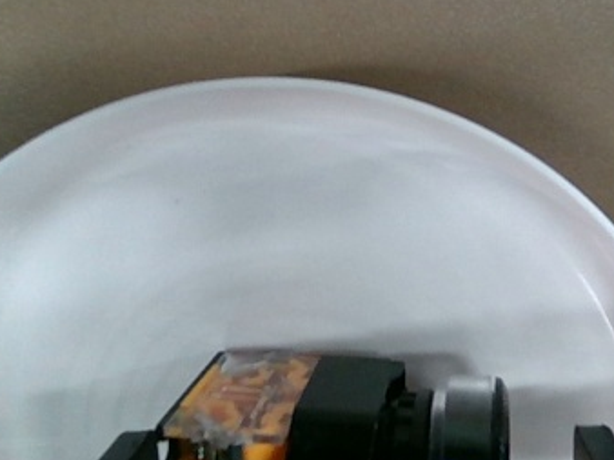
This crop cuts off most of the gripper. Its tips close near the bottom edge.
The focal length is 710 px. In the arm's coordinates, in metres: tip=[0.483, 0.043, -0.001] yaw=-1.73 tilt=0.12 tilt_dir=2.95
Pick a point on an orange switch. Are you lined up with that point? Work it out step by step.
Orange switch: at (318, 455)
Going straight down, the gripper lands at: (366, 440)
Gap right in the image ≈ -0.007 m
Gap up in the image ≈ 0.017 m (measured parallel to the ground, though from here the point appears below the landing spot)
Image right, in the arm's axes = (cos(yaw), sin(yaw)) = (cos(-1.73), sin(-1.73)) = (-0.159, -0.987)
Image up, in the arm's axes = (-sin(yaw), cos(yaw)) = (0.987, -0.159)
Move = gap right × image right + gap up × image up = -0.007 × (-0.159, -0.987) + 0.017 × (0.987, -0.159) = (0.018, 0.004) m
Target = tip + move = (0.483, 0.043) + (0.018, 0.004) = (0.501, 0.047) m
Distance to move = √(0.018² + 0.004²) = 0.018 m
Lined up (within 0.02 m)? 0.018 < 0.02, so yes
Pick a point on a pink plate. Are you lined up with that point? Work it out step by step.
Pink plate: at (280, 217)
Going straight down, the gripper lands at: (366, 440)
Gap right in the image ≈ -0.018 m
Gap up in the image ≈ 0.054 m
Image right, in the arm's axes = (cos(yaw), sin(yaw)) = (cos(-1.73), sin(-1.73)) = (-0.159, -0.987)
Image up, in the arm's axes = (-sin(yaw), cos(yaw)) = (0.987, -0.159)
Move = gap right × image right + gap up × image up = -0.018 × (-0.159, -0.987) + 0.054 × (0.987, -0.159) = (0.056, 0.009) m
Target = tip + move = (0.483, 0.043) + (0.056, 0.009) = (0.539, 0.052) m
Distance to move = √(0.056² + 0.009²) = 0.057 m
Lined up (within 0.02 m)? 0.057 ≥ 0.02, so no
